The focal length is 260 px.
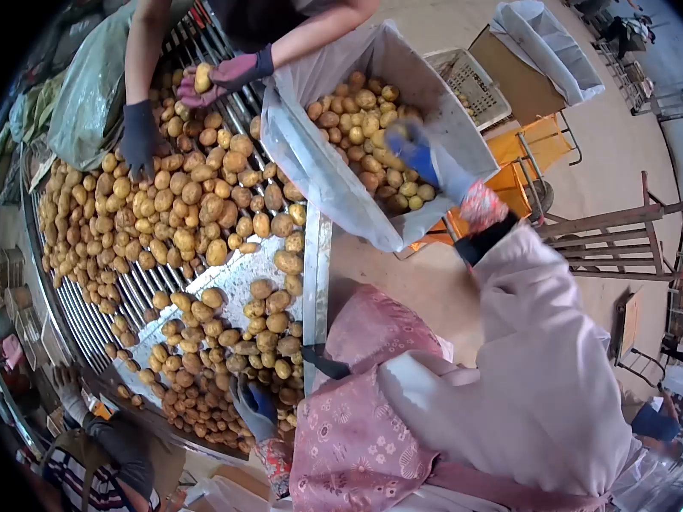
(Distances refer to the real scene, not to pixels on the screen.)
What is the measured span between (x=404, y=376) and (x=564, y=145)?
1.170m

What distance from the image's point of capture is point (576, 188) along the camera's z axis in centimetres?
138.9

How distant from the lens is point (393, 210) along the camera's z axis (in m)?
0.653

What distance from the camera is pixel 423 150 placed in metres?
0.363

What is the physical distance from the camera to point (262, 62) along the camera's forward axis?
1.130 ft

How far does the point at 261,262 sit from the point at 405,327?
321mm

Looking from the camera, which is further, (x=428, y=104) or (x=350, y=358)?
(x=428, y=104)

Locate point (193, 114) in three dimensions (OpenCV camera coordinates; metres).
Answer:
(-0.349, -0.326, 0.468)

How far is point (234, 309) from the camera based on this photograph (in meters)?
0.545

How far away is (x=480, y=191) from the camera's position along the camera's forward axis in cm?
33.3

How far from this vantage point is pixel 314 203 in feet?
1.593

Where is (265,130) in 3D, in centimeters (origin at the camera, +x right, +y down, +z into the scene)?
(-15.3, -24.6, 45.9)

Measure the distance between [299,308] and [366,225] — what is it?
0.766 ft

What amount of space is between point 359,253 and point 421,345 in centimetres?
91.5

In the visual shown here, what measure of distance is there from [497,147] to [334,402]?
3.212 feet

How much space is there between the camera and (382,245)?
1.624 ft

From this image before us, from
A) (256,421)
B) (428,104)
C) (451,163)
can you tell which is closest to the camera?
(451,163)

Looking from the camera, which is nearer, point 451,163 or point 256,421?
point 451,163

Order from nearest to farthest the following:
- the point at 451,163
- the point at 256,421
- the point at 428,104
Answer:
the point at 451,163 < the point at 256,421 < the point at 428,104

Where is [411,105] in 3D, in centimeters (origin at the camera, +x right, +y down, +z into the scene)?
(16.2, -37.8, 55.6)

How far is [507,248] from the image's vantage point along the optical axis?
30.9cm

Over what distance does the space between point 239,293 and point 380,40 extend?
2.117 ft
